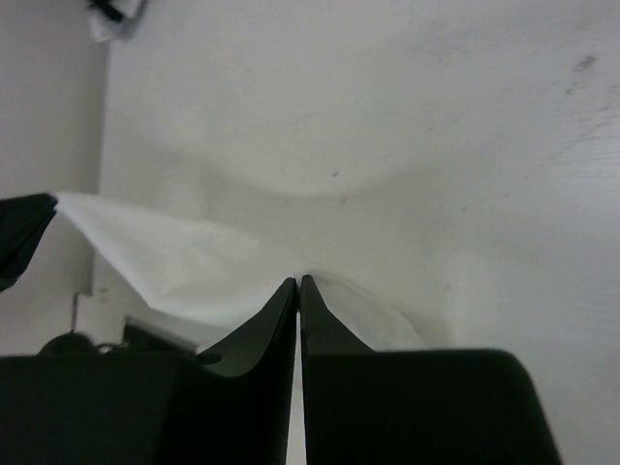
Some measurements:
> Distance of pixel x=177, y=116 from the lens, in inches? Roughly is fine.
21
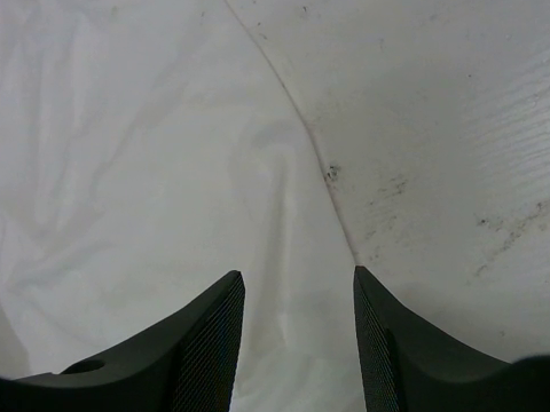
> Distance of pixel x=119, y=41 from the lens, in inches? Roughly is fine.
12
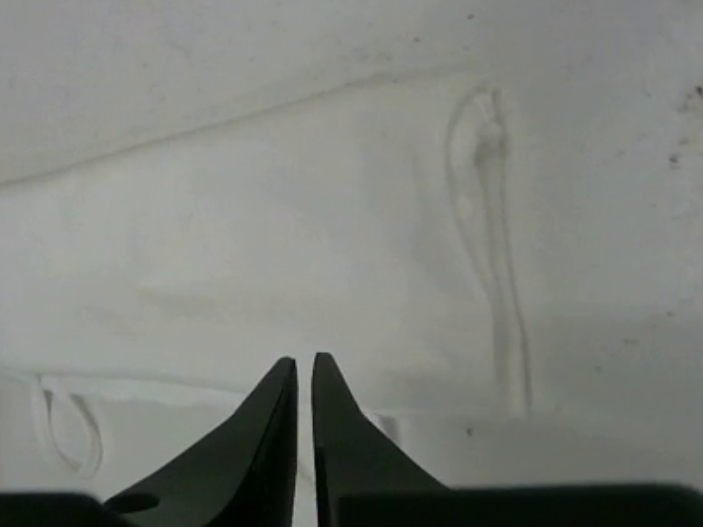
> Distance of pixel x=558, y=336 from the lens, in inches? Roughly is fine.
8
